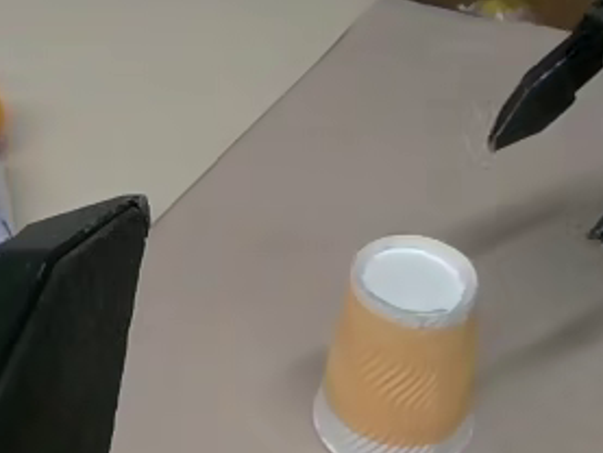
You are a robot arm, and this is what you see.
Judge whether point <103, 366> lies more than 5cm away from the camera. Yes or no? yes
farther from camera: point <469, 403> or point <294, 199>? Point <294, 199> is farther.
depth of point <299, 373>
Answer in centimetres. That's 40.8cm.
